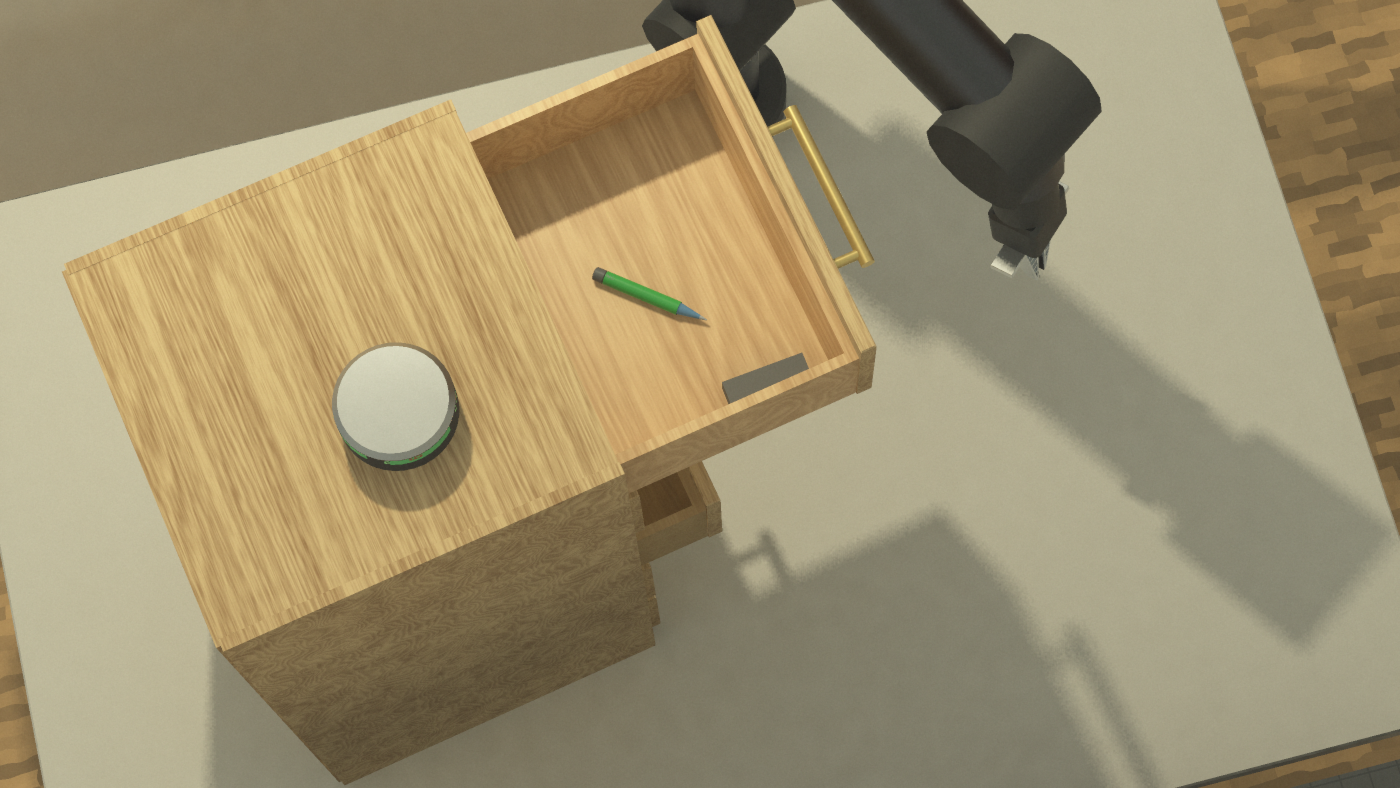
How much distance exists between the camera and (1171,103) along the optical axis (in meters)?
2.629

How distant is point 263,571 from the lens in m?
1.923

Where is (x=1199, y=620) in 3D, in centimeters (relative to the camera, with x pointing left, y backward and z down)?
(-44.3, -248.5, 20.1)

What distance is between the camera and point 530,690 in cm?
243.5

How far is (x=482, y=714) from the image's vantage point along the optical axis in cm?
243.9

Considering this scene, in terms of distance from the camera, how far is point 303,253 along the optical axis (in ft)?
6.528

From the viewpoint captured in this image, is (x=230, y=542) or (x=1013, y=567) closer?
(x=230, y=542)

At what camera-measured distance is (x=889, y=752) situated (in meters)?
2.457

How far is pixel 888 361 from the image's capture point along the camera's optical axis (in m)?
2.561

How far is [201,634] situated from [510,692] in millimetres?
300

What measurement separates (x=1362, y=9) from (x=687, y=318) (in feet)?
5.702

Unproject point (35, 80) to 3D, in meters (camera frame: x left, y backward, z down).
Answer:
(0.654, -2.759, -0.309)

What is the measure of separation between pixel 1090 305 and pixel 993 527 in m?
0.230

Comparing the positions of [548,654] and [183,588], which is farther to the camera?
[183,588]

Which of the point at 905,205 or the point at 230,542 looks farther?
the point at 905,205

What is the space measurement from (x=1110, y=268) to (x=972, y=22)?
0.522m

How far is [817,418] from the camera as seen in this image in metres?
2.547
